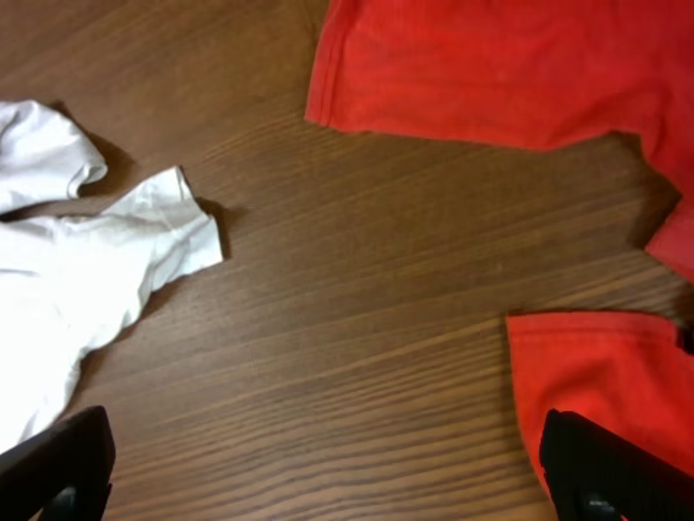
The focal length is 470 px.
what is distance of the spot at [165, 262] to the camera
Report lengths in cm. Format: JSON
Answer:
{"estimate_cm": 29.7}
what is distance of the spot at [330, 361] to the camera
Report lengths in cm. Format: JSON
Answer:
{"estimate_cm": 28.6}
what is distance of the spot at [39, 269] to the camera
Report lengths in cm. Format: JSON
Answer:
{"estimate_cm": 31.3}
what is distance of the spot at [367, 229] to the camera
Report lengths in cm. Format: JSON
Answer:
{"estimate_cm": 27.6}
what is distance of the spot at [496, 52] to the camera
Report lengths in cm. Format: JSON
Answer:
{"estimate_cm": 24.8}
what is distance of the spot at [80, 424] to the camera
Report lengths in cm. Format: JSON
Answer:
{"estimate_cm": 8.2}
